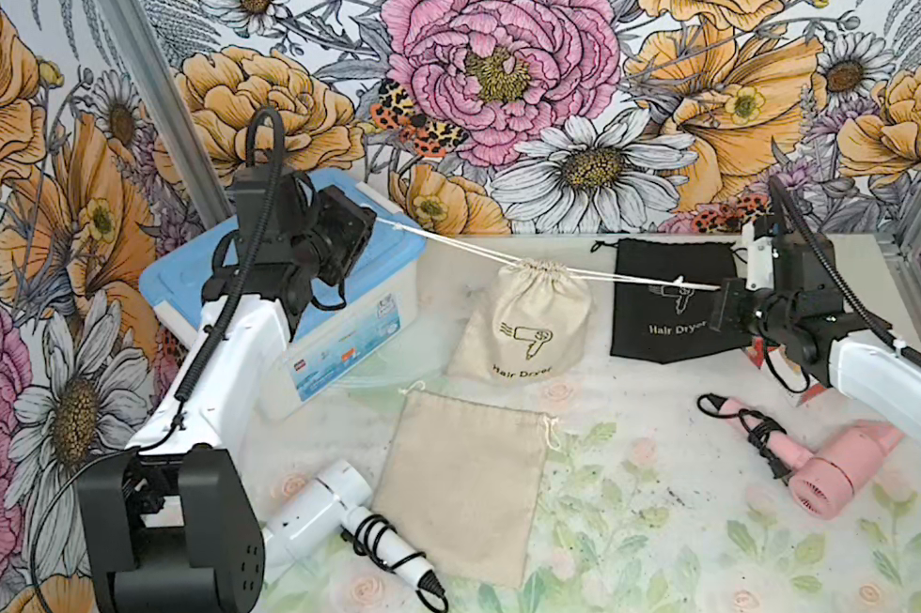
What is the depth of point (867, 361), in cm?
63.6
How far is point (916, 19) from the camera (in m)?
0.981
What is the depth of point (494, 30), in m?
0.996
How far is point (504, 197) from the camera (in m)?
1.228
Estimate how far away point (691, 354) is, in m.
1.065
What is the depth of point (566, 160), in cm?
116.5
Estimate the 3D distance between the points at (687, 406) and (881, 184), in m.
0.534
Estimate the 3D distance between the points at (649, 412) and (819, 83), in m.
0.547
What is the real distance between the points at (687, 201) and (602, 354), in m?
0.334
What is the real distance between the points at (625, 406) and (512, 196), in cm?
41.3
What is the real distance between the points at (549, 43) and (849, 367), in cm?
61.8
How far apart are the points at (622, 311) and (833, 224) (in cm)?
44.3
